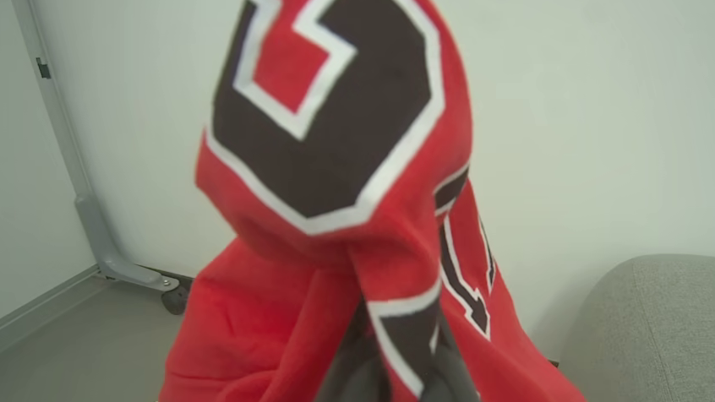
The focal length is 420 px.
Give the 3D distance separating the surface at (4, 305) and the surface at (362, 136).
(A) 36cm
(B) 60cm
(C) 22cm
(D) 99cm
(D)
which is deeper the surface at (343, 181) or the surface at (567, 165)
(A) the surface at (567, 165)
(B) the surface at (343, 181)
(A)
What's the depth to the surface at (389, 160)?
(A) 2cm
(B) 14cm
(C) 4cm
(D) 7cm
(D)
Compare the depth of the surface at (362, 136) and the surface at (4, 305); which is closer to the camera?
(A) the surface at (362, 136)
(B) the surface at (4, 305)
(A)
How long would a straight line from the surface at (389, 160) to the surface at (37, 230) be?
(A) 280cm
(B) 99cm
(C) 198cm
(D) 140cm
(B)
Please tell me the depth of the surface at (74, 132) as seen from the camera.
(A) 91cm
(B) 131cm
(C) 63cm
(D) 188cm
(A)
